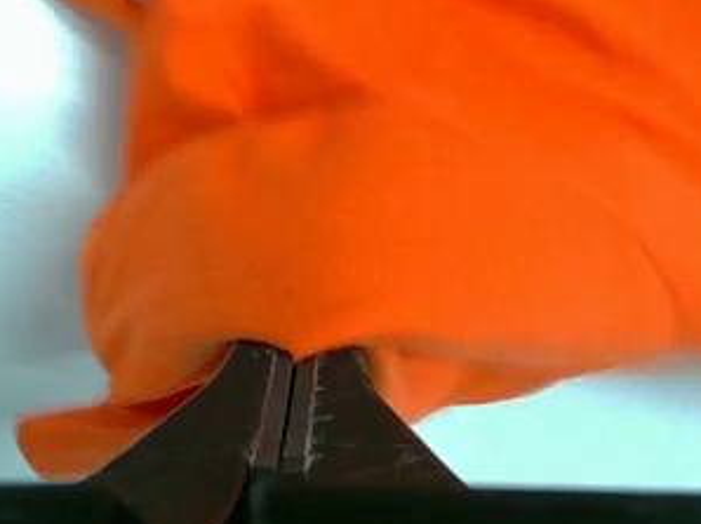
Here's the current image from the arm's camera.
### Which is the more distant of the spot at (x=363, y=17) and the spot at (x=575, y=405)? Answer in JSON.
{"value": "spot at (x=575, y=405)"}

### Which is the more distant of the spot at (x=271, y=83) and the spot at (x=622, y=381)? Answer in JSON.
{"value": "spot at (x=622, y=381)"}

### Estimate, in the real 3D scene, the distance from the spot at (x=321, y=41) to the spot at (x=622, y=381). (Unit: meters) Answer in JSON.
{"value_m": 0.171}

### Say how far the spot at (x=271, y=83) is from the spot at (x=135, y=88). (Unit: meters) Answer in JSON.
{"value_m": 0.035}

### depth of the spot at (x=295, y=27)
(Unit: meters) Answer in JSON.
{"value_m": 0.235}

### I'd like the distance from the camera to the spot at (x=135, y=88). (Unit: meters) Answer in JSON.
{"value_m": 0.229}

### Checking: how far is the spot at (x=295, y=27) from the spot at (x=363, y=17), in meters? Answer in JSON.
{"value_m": 0.021}

